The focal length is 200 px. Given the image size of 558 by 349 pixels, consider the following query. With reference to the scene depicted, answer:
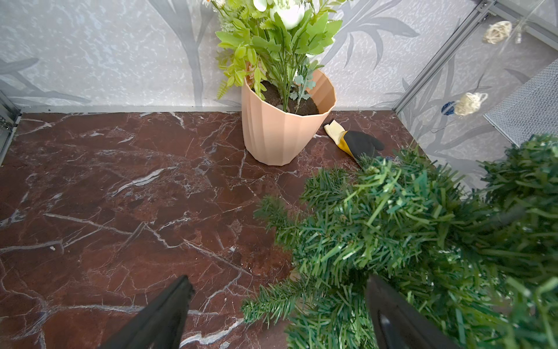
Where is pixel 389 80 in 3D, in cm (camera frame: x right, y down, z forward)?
(42.1, -32.7, 73.5)

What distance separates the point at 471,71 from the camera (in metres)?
0.638

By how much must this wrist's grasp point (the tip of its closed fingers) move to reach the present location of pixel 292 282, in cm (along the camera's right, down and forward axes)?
(1.9, 8.4, 16.2)

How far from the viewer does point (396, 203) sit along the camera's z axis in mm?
121

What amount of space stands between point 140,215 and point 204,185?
126mm

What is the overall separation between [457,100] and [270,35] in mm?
751

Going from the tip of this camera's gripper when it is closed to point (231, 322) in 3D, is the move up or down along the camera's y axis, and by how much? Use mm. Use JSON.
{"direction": "down", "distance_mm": 178}

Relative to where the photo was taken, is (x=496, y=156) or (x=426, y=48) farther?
(x=426, y=48)

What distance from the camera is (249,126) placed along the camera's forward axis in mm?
419

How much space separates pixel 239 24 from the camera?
10.78 inches

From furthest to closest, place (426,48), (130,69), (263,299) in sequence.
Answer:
(426,48)
(130,69)
(263,299)

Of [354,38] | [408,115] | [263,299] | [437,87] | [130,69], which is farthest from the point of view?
[408,115]

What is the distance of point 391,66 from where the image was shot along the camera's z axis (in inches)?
26.93

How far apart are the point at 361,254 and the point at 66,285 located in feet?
1.369

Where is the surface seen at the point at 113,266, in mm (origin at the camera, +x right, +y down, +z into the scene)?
(-268, 141, 318)

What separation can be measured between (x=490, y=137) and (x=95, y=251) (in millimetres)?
1040

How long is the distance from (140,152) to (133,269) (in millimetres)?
229

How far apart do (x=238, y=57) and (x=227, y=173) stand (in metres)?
0.245

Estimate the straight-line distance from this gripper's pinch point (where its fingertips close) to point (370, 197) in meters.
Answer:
0.074

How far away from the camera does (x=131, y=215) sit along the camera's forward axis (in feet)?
1.190

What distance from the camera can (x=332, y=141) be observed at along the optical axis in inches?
24.40

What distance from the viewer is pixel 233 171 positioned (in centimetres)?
46.8

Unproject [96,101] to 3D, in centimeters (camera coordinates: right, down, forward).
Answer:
(-44.0, -16.3, 47.2)

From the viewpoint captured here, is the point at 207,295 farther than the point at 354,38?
No

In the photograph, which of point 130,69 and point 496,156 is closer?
point 130,69

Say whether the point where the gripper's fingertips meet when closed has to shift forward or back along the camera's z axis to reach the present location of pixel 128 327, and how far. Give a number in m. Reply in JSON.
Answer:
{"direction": "back", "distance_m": 0.033}

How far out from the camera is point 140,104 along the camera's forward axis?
1.675ft
